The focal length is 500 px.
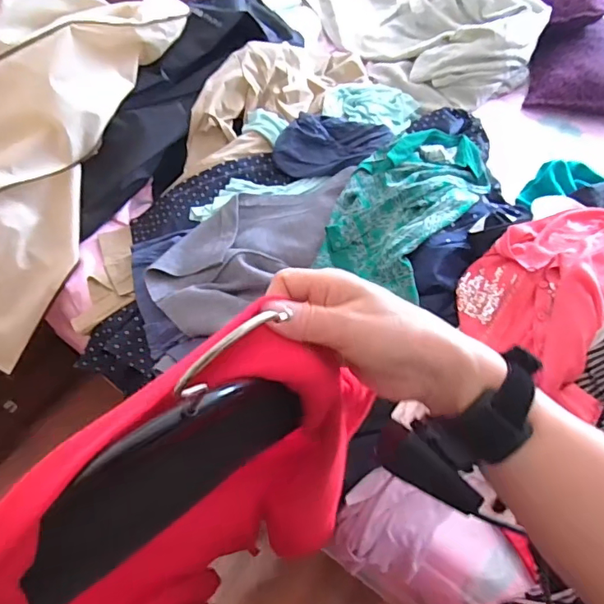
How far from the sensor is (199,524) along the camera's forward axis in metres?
0.906

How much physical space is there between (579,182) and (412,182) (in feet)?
1.232

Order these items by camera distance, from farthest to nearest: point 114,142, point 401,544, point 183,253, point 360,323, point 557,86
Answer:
point 557,86, point 114,142, point 183,253, point 401,544, point 360,323

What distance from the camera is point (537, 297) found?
2.539 feet

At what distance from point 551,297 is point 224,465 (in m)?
0.623

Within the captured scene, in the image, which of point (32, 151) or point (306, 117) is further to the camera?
point (306, 117)

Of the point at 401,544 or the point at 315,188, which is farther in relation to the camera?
the point at 315,188

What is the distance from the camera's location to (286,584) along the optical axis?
1178 mm

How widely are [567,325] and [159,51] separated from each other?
3.344 feet

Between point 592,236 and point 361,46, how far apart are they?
3.018 ft

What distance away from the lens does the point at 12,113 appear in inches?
38.60

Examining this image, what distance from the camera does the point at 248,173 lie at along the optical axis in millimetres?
1093

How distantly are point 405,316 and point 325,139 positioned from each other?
0.898 meters

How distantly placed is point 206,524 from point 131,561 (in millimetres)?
134

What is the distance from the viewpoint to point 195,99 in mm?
1130

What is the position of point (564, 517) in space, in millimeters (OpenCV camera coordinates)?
(149, 122, 283)

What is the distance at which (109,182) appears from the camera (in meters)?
1.045

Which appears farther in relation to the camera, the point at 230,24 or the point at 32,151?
the point at 230,24

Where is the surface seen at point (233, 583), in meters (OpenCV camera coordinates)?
(-0.157, 0.649, 1.169)

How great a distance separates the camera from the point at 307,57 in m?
1.310

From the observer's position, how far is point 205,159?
112.1 cm

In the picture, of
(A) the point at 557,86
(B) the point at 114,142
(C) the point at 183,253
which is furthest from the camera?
(A) the point at 557,86

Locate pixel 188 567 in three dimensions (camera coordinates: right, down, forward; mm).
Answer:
(-199, 466, 888)
